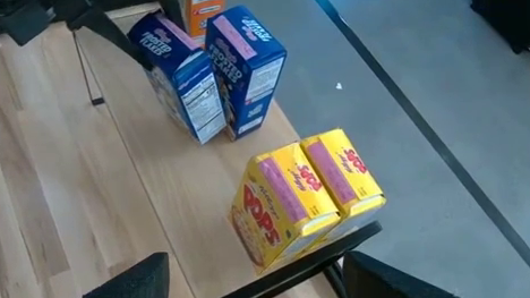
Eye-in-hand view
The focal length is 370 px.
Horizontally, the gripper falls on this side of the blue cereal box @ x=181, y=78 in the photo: right
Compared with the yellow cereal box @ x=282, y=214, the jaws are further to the left in the image.
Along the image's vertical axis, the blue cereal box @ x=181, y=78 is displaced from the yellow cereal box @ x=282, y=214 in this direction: up.
